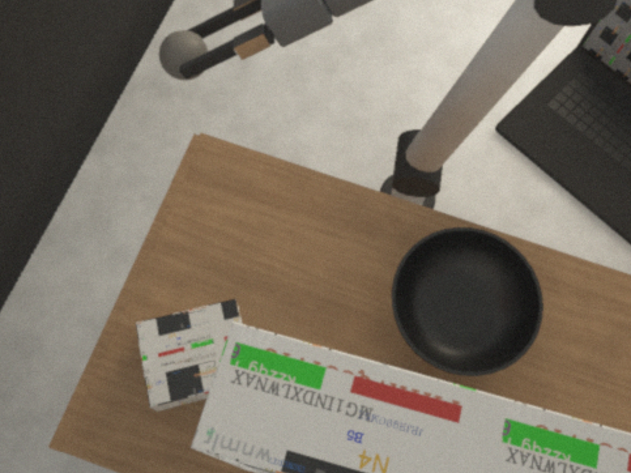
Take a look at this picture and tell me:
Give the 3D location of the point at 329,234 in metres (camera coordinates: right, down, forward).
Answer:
(0.013, -0.002, 0.643)

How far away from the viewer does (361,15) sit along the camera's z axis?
127.6 centimetres

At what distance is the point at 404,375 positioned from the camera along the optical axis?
31.1 centimetres

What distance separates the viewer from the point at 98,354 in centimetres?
60.7

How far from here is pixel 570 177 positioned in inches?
45.92

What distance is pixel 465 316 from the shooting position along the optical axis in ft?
2.023

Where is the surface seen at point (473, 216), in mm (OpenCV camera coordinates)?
(250, -32, 1155)

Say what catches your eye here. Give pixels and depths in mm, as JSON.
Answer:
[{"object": "box", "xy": [421, 447], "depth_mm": 302}, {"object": "bowl", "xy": [467, 301], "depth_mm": 621}]

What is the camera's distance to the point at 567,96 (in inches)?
47.81

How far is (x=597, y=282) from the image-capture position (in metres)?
0.632

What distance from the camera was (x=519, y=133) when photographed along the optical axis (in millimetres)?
1191
